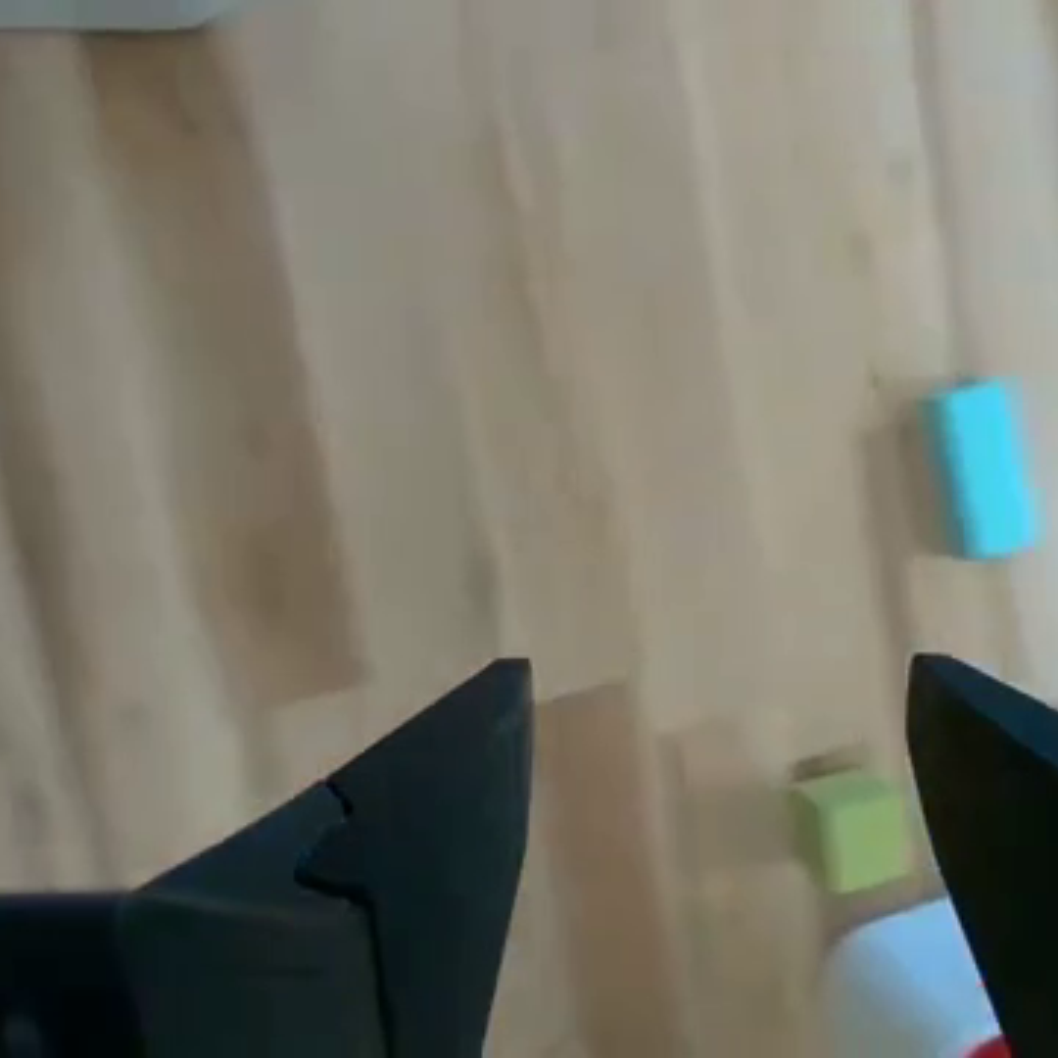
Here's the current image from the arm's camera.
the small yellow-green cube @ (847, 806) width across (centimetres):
4
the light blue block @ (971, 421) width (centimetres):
3
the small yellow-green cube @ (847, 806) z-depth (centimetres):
33
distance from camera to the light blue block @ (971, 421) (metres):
0.34
